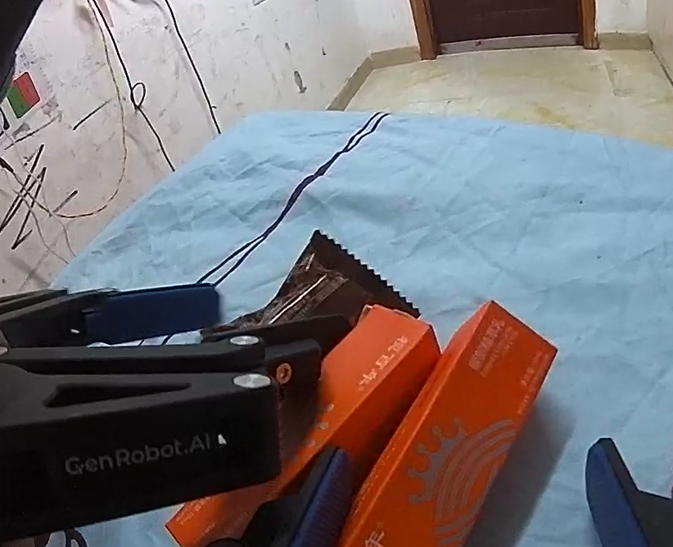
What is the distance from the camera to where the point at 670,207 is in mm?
170

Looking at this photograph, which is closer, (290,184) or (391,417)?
(391,417)

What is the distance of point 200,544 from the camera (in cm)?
11.1

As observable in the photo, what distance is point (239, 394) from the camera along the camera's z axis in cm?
8.4

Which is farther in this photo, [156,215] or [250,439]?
[156,215]

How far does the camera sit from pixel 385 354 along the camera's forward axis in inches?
5.37

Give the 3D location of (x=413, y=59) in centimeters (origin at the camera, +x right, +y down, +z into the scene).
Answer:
(35.6, -115.2, 250.8)

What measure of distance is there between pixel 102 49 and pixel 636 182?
3.975 ft

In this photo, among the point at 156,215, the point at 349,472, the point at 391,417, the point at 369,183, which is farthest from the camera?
the point at 156,215

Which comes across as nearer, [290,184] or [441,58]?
[290,184]

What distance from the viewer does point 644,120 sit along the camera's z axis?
151.5 centimetres

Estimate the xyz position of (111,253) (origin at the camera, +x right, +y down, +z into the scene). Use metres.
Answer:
(-0.141, -0.015, 0.290)

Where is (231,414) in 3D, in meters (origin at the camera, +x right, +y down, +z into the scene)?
(-0.019, 0.023, 0.083)

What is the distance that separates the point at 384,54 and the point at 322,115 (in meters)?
2.457

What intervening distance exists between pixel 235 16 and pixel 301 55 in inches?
18.16

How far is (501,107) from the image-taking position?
1848 mm

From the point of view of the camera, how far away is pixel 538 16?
2142 mm

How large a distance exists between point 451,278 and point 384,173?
8.6 cm

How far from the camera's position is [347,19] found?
2326 mm

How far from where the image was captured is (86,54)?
99.0 cm

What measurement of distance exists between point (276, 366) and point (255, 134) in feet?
0.825

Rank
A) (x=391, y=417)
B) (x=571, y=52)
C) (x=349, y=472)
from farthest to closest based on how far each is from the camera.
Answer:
(x=571, y=52), (x=391, y=417), (x=349, y=472)

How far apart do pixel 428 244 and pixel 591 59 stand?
2360 millimetres
